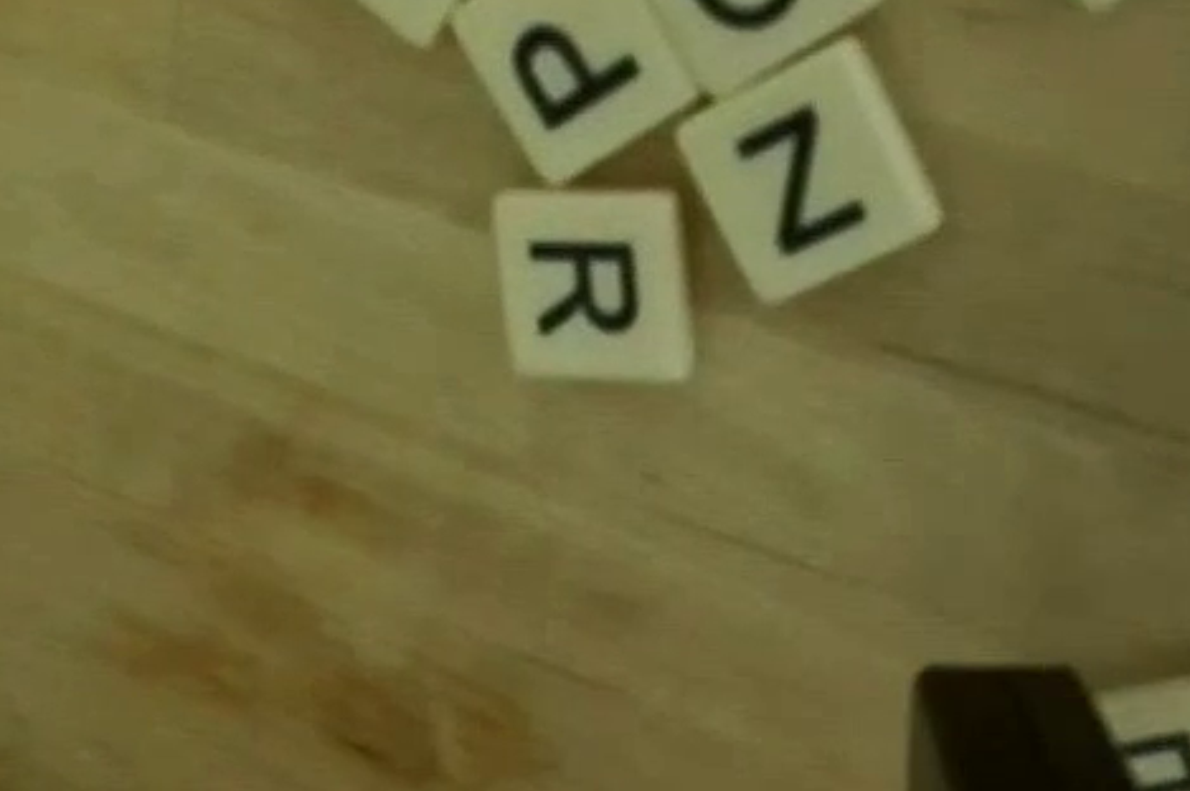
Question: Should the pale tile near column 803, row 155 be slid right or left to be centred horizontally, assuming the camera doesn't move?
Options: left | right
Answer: left

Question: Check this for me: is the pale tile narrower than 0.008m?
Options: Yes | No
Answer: No

